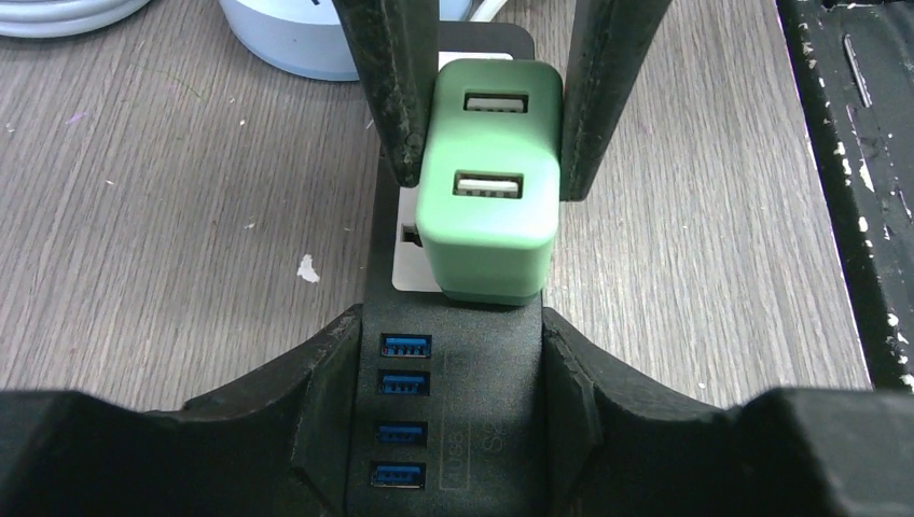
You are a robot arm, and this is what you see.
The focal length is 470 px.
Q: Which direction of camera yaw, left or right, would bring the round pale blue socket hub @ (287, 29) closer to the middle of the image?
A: Left
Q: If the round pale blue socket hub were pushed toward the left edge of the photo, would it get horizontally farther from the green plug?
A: Yes
